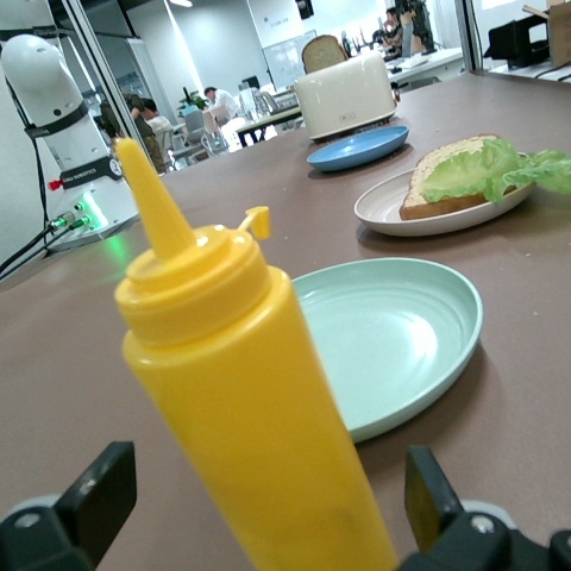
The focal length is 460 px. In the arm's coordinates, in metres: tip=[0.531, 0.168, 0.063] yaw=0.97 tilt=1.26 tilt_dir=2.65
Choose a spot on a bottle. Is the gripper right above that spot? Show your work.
Bottle: pixel (219, 347)
Going straight down, the gripper lands at: (330, 567)
Error right in the image ≈ 0.014 m (measured parallel to the ground, though from here the point appears left of the landing spot)
Error up in the image ≈ -0.035 m (measured parallel to the ground, though from here the point appears above the landing spot)
Image right, in the arm's axes = (cos(yaw), sin(yaw)) = (cos(0.97), sin(0.97)) = (0.565, 0.825)
Image up, in the arm's axes = (-sin(yaw), cos(yaw)) = (-0.825, 0.565)
Move = error right * image right + error up * image up = 0.014 * (0.565, 0.825) + (-0.035) * (-0.825, 0.565) = (0.037, -0.008) m
New position = tip + move = (0.531, 0.168) + (0.037, -0.008) = (0.568, 0.160) m
Distance to move = sqrt(0.037^2 + (-0.008)^2) = 0.038 m
Lined up (within 0.02 m)? 0.038 >= 0.02, so no
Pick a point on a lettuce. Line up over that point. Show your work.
Lettuce: pixel (485, 171)
Going straight down, the gripper lands at: (330, 567)
Error right in the image ≈ 0.193 m
Error up in the image ≈ 0.334 m
Image right, in the arm's axes = (cos(yaw), sin(yaw)) = (cos(0.97), sin(0.97)) = (0.565, 0.825)
Image up, in the arm's axes = (-sin(yaw), cos(yaw)) = (-0.825, 0.565)
Move = error right * image right + error up * image up = 0.193 * (0.565, 0.825) + 0.334 * (-0.825, 0.565) = (-0.167, 0.348) m
New position = tip + move = (0.531, 0.168) + (-0.167, 0.348) = (0.364, 0.516) m
Distance to move = sqrt((-0.167)^2 + 0.348^2) = 0.386 m
Lined up already (within 0.02 m)? 0.386 >= 0.02, so no
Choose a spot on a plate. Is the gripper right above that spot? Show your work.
Plate: pixel (393, 321)
Going straight down, the gripper lands at: (330, 567)
Error right in the image ≈ 0.059 m
Error up in the image ≈ 0.167 m
Image right, in the arm's axes = (cos(yaw), sin(yaw)) = (cos(0.97), sin(0.97)) = (0.565, 0.825)
Image up, in the arm's axes = (-sin(yaw), cos(yaw)) = (-0.825, 0.565)
Move = error right * image right + error up * image up = 0.059 * (0.565, 0.825) + 0.167 * (-0.825, 0.565) = (-0.104, 0.143) m
New position = tip + move = (0.531, 0.168) + (-0.104, 0.143) = (0.427, 0.311) m
Distance to move = sqrt((-0.104)^2 + 0.143^2) = 0.177 m
Lined up (within 0.02 m)? 0.177 >= 0.02, so no
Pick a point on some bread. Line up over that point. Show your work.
Bread: pixel (414, 207)
Going straight down, the gripper lands at: (330, 567)
Error right in the image ≈ 0.120 m
Error up in the image ≈ 0.352 m
Image right, in the arm's axes = (cos(yaw), sin(yaw)) = (cos(0.97), sin(0.97)) = (0.565, 0.825)
Image up, in the arm's axes = (-sin(yaw), cos(yaw)) = (-0.825, 0.565)
Move = error right * image right + error up * image up = 0.120 * (0.565, 0.825) + 0.352 * (-0.825, 0.565) = (-0.223, 0.298) m
New position = tip + move = (0.531, 0.168) + (-0.223, 0.298) = (0.308, 0.466) m
Distance to move = sqrt((-0.223)^2 + 0.298^2) = 0.372 m
Lined up already (within 0.02 m)? 0.372 >= 0.02, so no
